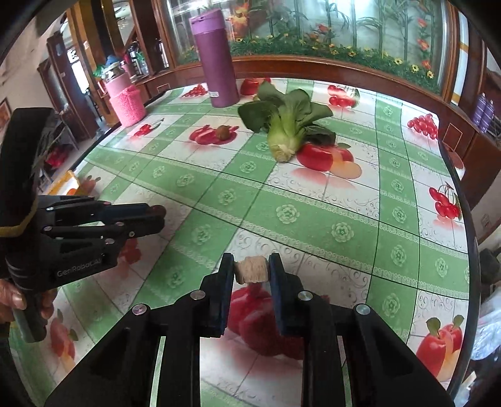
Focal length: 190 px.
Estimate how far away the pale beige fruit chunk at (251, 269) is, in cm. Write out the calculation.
Actual span ≈ 1.6 cm
Edges: (250, 256), (252, 283)
Apparent span = √((252 − 250)² + (283 − 256)²) = 27 px
Depth = focal length × actual span ÷ apparent span = 190 × 1.6 ÷ 27 = 11.3 cm
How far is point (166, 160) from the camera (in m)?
0.269
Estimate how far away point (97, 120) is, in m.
2.759
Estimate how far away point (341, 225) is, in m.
0.172
